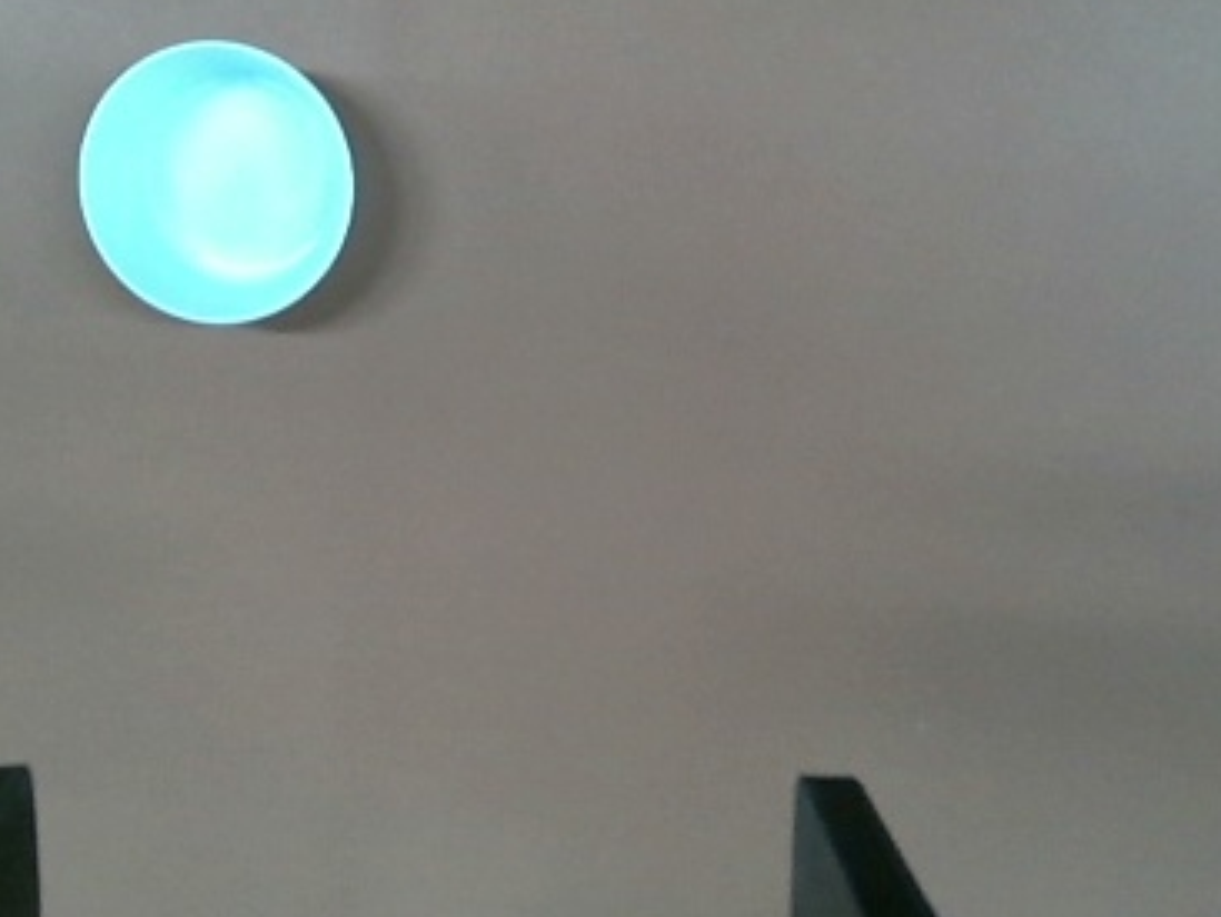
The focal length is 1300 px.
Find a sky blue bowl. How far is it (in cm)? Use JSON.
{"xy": [218, 171], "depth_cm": 58.3}
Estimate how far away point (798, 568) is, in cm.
59.2
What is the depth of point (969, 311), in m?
0.568
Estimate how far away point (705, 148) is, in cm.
56.8
